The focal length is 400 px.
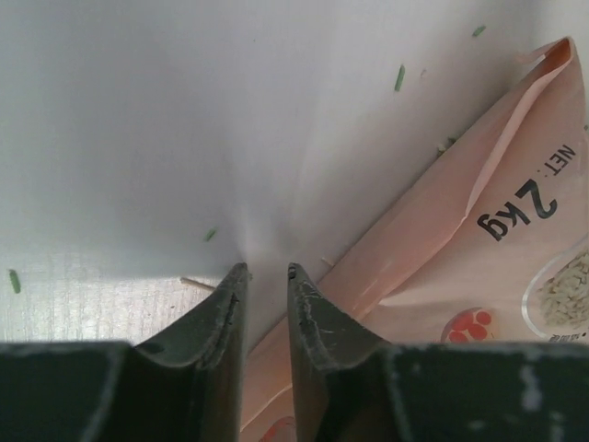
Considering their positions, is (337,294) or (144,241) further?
(337,294)

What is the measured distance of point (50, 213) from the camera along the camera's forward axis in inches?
4.25

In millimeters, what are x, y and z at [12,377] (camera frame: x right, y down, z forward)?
(-23, 13, 31)

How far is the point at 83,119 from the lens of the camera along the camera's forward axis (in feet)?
0.335

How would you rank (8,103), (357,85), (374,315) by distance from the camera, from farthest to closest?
1. (374,315)
2. (357,85)
3. (8,103)

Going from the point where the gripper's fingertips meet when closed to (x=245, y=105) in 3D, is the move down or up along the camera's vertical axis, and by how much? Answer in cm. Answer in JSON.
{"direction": "up", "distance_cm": 5.4}

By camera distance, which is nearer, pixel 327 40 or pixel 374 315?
pixel 327 40

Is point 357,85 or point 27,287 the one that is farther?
point 357,85

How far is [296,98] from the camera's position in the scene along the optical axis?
0.130 meters

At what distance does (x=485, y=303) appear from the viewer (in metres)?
0.162

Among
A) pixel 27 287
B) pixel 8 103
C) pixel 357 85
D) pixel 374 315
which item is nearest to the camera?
pixel 8 103

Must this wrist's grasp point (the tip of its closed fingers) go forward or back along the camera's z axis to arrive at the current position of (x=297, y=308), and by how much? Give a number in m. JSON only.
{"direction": "back", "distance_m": 0.050}

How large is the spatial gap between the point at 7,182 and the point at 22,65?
0.100 feet

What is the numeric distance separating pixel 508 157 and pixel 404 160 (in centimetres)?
3.8

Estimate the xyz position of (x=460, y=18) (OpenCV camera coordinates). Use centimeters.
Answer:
(6.0, -7.4, 14.7)

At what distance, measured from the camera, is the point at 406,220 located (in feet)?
0.524

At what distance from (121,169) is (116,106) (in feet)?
0.060

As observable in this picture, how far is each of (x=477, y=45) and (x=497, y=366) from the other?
0.157 meters

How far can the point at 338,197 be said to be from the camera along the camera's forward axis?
158 mm

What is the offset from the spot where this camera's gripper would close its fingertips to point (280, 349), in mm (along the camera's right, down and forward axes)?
(4, 34, 13)

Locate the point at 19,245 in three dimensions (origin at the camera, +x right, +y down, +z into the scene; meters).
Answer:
(-0.079, 0.007, 0.108)

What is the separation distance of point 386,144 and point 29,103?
0.120 m

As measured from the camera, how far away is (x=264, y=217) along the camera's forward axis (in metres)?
0.144

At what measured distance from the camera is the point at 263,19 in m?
0.114

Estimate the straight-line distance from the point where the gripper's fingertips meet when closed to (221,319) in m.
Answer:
0.060

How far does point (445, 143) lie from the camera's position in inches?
6.82

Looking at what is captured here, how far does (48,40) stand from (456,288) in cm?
15.7
